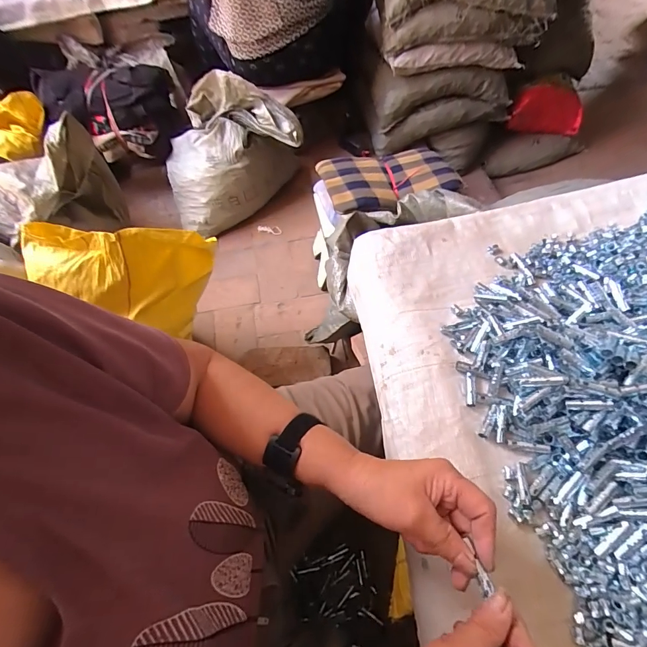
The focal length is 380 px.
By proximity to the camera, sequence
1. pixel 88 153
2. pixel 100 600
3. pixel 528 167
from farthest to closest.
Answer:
pixel 528 167, pixel 88 153, pixel 100 600

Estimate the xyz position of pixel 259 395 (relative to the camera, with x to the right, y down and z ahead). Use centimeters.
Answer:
(-6.6, 7.5, 39.3)

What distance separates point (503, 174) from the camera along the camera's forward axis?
160.4 cm

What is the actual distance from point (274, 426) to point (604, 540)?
1.093 ft

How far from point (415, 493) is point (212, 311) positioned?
86.1 centimetres

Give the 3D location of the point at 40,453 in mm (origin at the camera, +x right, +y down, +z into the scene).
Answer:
(-162, 74, 217)

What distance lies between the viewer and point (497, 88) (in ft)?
4.299

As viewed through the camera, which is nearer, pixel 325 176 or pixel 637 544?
pixel 637 544

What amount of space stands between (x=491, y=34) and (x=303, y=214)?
2.598 ft

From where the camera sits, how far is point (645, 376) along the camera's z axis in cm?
38.3

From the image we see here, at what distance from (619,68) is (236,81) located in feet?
7.071

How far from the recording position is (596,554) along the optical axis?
361 mm

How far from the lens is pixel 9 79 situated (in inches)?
44.19

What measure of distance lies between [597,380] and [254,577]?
39.4 cm

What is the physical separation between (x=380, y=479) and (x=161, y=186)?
4.050 feet

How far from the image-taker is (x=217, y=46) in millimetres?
1028

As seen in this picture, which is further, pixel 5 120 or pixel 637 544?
pixel 5 120

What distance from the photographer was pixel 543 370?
1.388 ft

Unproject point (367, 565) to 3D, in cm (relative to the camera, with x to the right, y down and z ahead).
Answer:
(8.1, 44.3, 69.6)

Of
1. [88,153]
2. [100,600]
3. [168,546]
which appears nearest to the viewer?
[100,600]

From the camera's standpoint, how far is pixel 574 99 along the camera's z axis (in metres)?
1.382

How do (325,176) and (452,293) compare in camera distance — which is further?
(325,176)

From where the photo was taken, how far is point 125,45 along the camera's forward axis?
3.605 ft
